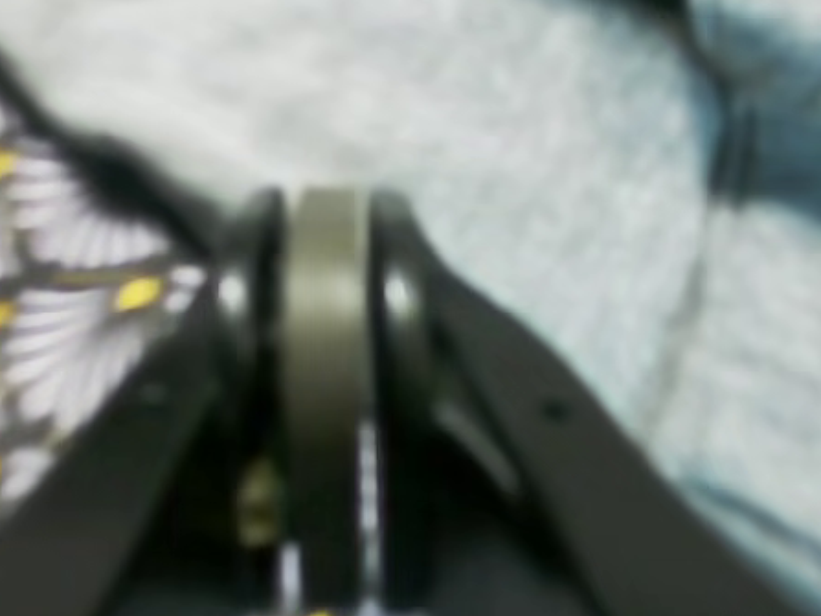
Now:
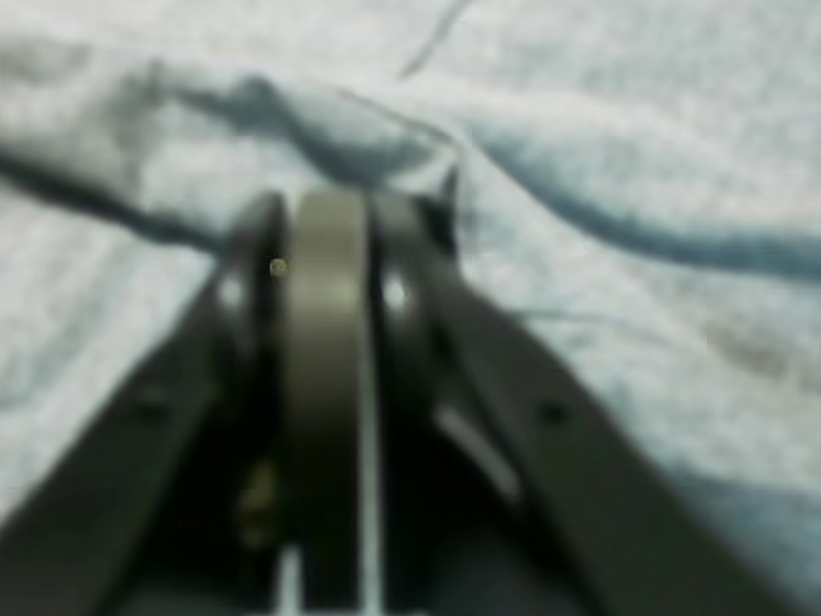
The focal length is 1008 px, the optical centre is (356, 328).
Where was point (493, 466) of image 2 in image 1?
on the gripper
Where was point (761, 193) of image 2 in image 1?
out of view
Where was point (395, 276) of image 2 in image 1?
on the gripper
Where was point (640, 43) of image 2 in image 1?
out of view
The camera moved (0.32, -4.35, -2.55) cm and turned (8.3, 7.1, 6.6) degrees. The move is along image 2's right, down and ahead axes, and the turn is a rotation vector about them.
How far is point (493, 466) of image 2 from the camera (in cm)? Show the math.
Match in image 1: it moves with the camera, so can't triangulate
Depth by eye ≈ 8.0 cm
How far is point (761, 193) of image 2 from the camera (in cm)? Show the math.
Match in image 1: out of view, so can't triangulate
Depth by eye ≈ 20.2 cm
